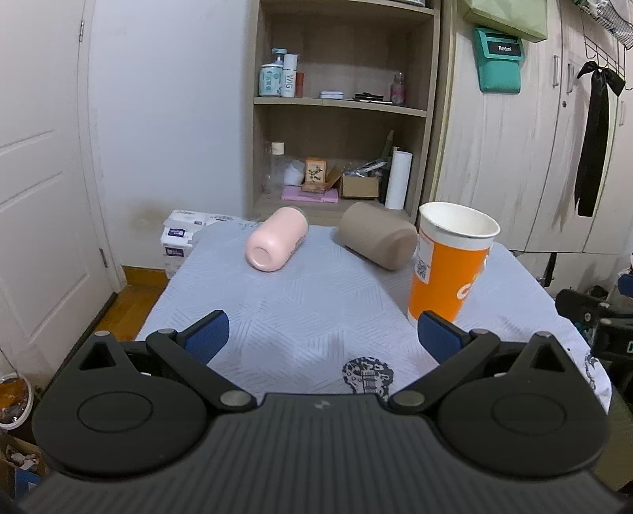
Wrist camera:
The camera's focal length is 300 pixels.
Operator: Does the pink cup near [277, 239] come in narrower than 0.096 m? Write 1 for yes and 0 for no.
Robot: 1
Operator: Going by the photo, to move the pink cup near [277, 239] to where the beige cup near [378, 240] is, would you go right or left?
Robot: Right
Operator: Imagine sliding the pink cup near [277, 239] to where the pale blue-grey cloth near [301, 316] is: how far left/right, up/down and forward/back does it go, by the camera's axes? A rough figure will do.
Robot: Right: 0.03 m, then down: 0.09 m, then back: 0.05 m
